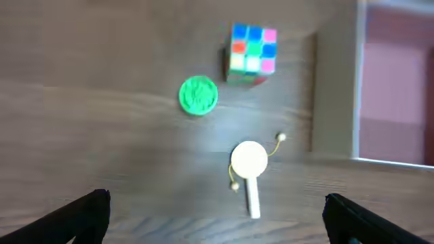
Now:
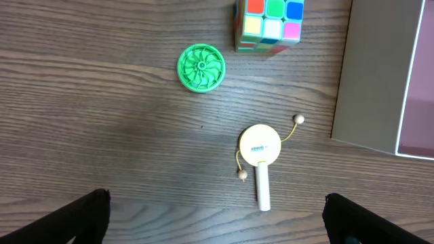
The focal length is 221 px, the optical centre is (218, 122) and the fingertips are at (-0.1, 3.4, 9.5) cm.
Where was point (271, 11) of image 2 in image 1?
[251, 51]
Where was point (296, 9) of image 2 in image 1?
[270, 50]
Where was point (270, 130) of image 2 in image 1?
[258, 146]
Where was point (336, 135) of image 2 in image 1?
[314, 150]
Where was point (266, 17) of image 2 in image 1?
[247, 55]
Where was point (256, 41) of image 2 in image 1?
[241, 74]
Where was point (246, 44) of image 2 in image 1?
[233, 76]
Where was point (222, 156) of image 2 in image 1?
[216, 170]
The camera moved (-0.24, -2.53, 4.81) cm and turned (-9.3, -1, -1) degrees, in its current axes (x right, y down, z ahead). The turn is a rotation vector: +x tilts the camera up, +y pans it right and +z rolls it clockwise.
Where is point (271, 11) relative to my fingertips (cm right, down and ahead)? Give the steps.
In image 1: (251, 51)
Lens distortion: small
Without the rotation = (251, 51) rotated by (9.3, 1, 1) degrees = (259, 9)
Shift in x = 259 - 271 = -12 px
Pixels from centre = 259 - 218 = 41 px
Depth = (focal length * move right - pixels from centre * move ahead) / shift = (221 * (-0.24) - 41 * 4.81) / (-12) = (-53.04 - 197.21) / (-12) = -250.25 / (-12) = 20.9 cm
Right of the camera ≈ 5.1 cm
Down from the camera ≈ -10.7 cm
Offset = (right, down, depth) - fingertips = (5.1, -10.7, 20.9) - (-0.1, 3.4, 9.5) = (5.2, -14.1, 11.4) cm
Between the fingers? no
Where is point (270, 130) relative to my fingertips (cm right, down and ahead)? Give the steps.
In image 1: (258, 146)
Lens distortion: small
Without the rotation = (258, 146) rotated by (9.3, 1, 1) degrees = (262, 111)
Shift in y = 111 - 130 = -19 px
Pixels from centre = 111 - 122 = -11 px
Depth = (focal length * move down - pixels from centre * move ahead) / shift = (221 * (-2.53) - (-11) * 4.81) / (-19) = (-559.13 - (-52.91)) / (-19) = -506.22 / (-19) = 26.6 cm
Right of the camera ≈ 6.4 cm
Down from the camera ≈ 0.9 cm
Offset = (right, down, depth) - fingertips = (6.4, 0.9, 26.6) - (-0.1, 3.4, 9.5) = (6.5, -2.5, 17.1) cm
Between the fingers? no
